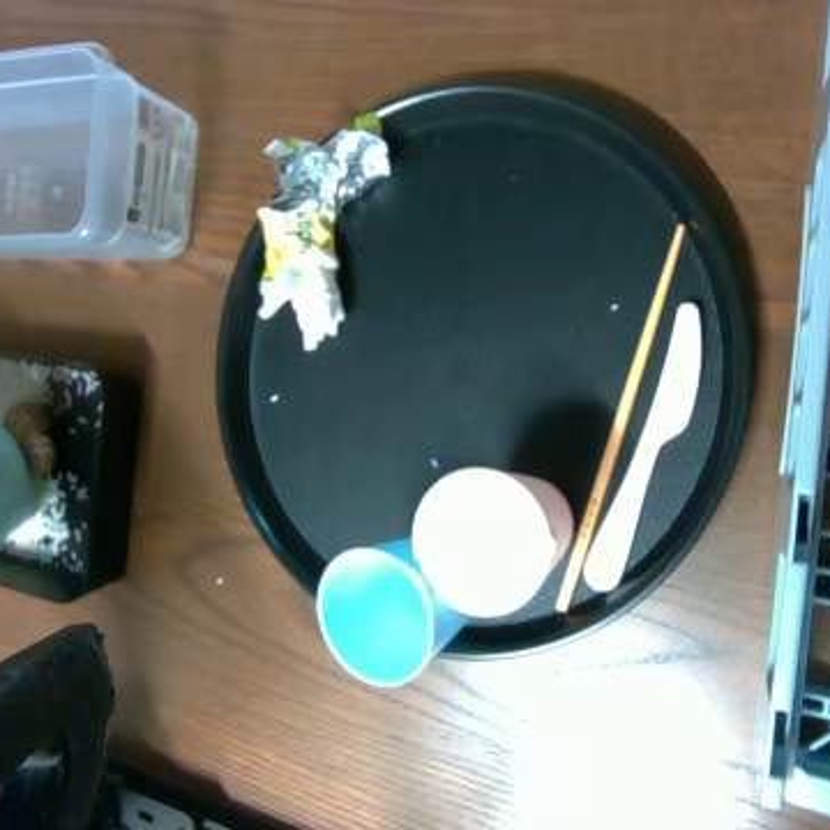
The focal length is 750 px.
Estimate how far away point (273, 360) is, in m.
0.537
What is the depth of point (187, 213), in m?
0.567
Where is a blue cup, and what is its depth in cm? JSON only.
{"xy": [390, 625], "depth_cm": 42.5}
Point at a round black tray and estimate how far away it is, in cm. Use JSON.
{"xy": [503, 243], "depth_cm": 47.6}
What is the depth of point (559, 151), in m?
0.463
